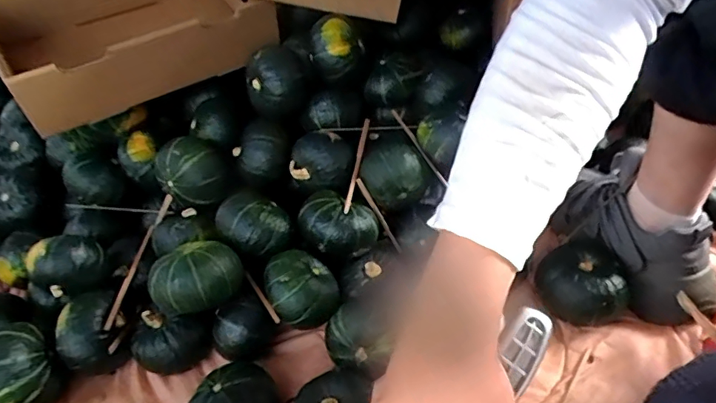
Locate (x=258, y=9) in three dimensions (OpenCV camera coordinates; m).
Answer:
(-0.136, -0.262, 0.668)

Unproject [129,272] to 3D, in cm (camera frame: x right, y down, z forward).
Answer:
(-27.8, 8.6, 59.9)

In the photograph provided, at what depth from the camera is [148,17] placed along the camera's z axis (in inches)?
33.92

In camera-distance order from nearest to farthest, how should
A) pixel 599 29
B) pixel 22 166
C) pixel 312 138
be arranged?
pixel 599 29
pixel 312 138
pixel 22 166

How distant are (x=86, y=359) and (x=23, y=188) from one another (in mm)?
296

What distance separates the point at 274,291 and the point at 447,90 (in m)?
0.342

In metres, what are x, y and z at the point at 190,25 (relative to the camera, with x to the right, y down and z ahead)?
(-0.206, -0.217, 0.606)

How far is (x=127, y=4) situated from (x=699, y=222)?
0.830 meters

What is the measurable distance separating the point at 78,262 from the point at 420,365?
486mm

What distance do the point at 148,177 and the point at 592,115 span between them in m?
0.596

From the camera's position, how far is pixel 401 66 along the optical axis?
63.5cm

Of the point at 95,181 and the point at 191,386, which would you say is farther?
the point at 95,181

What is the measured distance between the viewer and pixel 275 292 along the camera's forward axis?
52.9cm

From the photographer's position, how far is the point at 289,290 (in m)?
0.523

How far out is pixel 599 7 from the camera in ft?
0.794

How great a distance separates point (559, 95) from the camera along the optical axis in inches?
9.47

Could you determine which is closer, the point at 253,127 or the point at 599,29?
the point at 599,29

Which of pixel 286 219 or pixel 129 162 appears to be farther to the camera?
pixel 129 162

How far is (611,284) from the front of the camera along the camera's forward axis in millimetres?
533

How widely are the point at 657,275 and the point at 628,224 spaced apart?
0.065 metres

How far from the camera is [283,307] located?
0.526 meters

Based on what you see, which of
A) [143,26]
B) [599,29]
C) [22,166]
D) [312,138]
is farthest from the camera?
[143,26]

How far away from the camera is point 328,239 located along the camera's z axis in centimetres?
56.2
